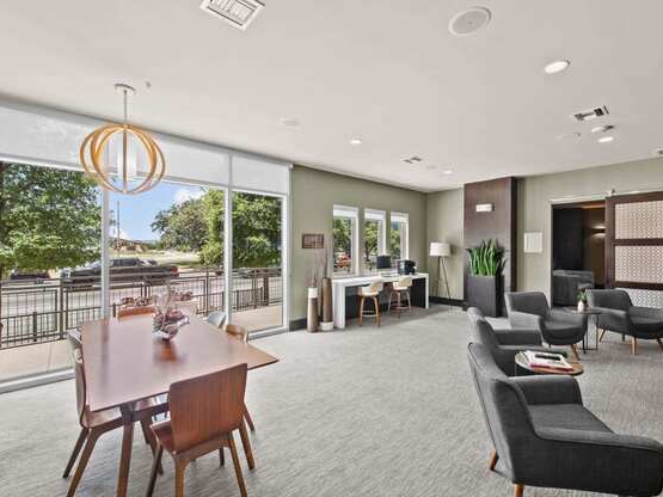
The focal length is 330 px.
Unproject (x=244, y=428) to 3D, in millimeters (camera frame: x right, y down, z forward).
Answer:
(-536, 1119, 2090)

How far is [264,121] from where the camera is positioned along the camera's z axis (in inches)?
152

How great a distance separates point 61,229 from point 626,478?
16.9ft

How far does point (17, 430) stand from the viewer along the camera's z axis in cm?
277

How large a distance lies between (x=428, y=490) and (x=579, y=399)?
1159 mm

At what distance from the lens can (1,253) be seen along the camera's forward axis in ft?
11.9

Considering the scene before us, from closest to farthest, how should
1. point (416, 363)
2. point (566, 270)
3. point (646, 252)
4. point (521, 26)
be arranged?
point (521, 26)
point (416, 363)
point (646, 252)
point (566, 270)

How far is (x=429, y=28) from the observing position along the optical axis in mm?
2140

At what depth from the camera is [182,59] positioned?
2611mm

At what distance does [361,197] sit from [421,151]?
7.40 ft

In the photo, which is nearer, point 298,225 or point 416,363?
point 416,363

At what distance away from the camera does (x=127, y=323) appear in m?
3.16

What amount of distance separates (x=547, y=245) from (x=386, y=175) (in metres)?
3.50

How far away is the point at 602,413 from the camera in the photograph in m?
2.73

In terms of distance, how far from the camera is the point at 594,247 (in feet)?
28.9

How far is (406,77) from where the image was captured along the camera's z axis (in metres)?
2.78

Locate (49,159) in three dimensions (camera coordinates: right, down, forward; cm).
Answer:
(-299, -95, 370)

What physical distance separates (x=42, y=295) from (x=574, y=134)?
677cm

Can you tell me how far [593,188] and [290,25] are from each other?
6193mm

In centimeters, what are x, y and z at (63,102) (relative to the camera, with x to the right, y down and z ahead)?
(-268, -147, 349)

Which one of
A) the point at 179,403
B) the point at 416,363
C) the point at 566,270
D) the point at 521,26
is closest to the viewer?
the point at 179,403

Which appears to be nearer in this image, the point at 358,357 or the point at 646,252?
the point at 358,357

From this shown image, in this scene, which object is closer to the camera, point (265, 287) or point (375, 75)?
point (375, 75)
